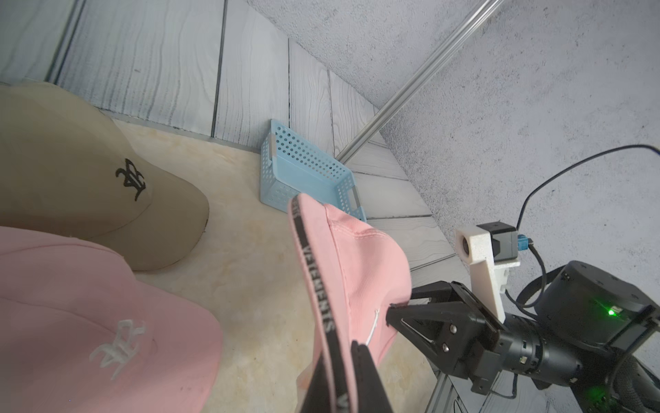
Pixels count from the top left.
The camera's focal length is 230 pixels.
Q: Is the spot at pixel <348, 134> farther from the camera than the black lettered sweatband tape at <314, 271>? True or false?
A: true
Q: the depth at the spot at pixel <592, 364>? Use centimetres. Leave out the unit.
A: 21.9
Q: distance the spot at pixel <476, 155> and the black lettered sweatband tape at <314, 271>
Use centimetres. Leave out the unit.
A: 71.0
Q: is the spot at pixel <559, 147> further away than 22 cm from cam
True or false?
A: true
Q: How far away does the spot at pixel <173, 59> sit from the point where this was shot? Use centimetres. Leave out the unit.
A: 37.7
